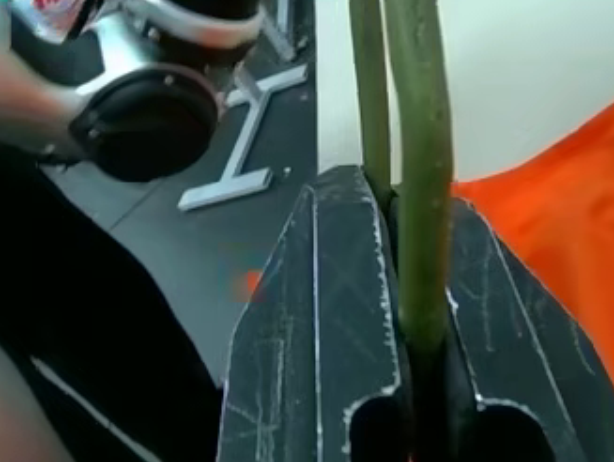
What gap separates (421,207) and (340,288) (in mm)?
10

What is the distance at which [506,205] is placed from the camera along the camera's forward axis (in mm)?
320

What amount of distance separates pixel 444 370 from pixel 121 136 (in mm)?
300

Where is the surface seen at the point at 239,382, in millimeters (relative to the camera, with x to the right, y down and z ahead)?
(-6, 12, 63)

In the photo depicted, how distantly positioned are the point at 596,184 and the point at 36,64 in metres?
0.248

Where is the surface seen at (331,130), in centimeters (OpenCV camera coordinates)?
(1.5, -6.1, 44.3)

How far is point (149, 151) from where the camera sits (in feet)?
1.176

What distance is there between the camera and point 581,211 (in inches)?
11.49

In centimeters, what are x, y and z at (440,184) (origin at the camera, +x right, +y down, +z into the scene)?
(1.1, -0.4, 6.3)

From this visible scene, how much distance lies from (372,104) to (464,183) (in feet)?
0.824

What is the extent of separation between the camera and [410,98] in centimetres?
6.1

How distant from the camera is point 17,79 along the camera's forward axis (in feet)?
1.061

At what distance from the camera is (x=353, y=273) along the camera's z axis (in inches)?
2.71

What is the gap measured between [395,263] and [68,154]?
31.3 centimetres

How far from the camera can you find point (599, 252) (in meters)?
0.272

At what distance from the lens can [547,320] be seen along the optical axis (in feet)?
0.220

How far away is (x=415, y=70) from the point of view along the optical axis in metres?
0.060

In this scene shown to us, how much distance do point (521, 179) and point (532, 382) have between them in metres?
0.275
